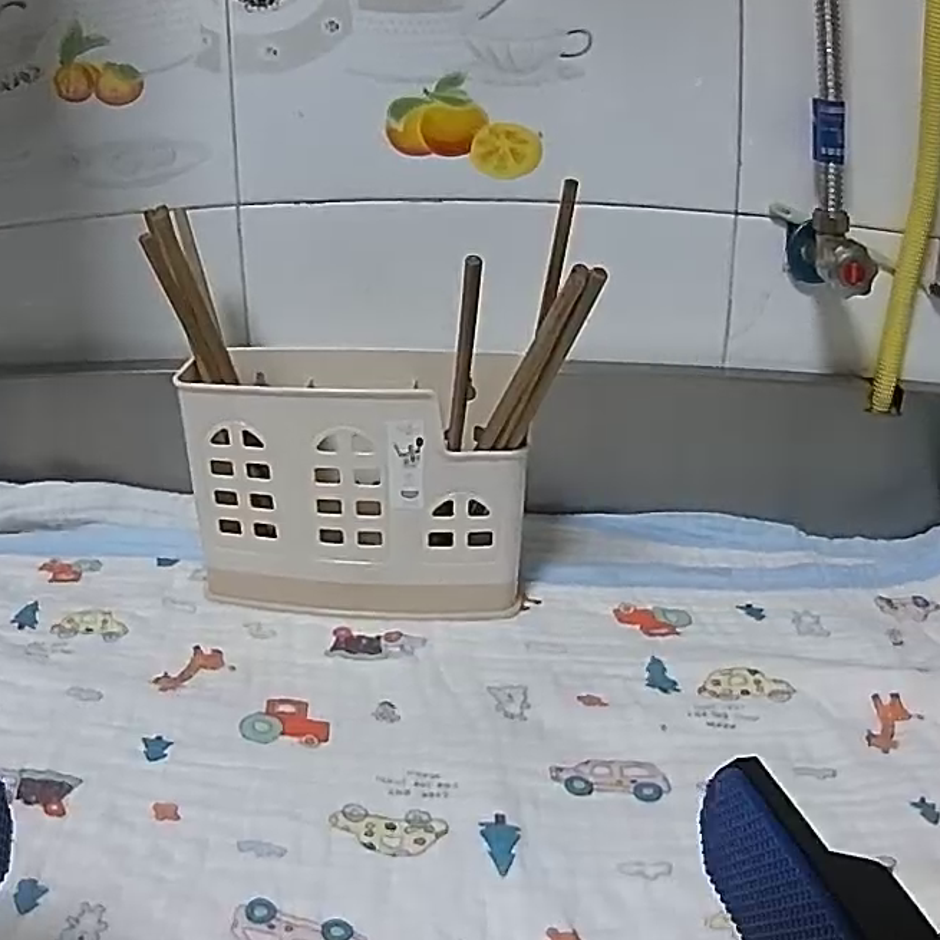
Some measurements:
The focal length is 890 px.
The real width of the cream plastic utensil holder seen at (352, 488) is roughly 18.9 centimetres.
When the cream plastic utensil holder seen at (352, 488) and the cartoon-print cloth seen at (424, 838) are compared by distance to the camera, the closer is the cartoon-print cloth.
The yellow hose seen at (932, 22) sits 38.4 centimetres from the camera.
